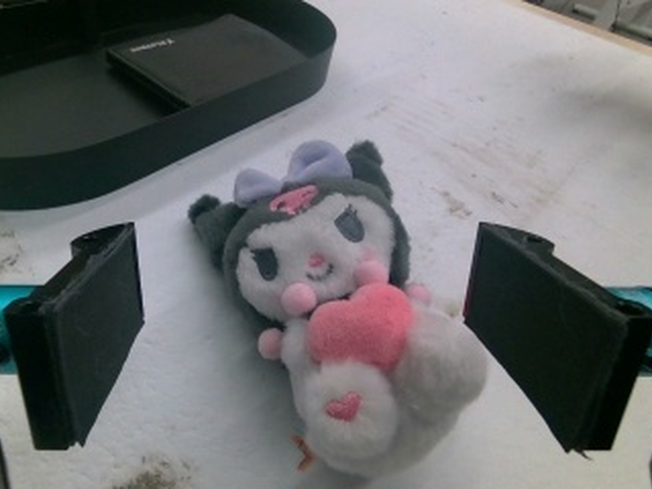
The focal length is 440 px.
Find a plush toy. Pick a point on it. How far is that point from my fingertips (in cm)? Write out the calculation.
Where the fingertips would meet: pixel (302, 273), depth ~ 11.4 cm
Plush toy: pixel (331, 306), depth ~ 12.6 cm
Ahead = object depth - fingertip depth = 12.6 - 11.4 = 1.2 cm
Right of the fingertips ~ 0.9 cm
Down from the fingertips ~ 1.0 cm
Straight-line distance = sqrt(ahead**2 + right**2 + down**2) = sqrt(1.2**2 + 0.9**2 + 1.0**2) = 1.8 cm
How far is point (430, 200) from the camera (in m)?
0.246
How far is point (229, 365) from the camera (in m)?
0.164
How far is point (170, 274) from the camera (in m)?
0.189
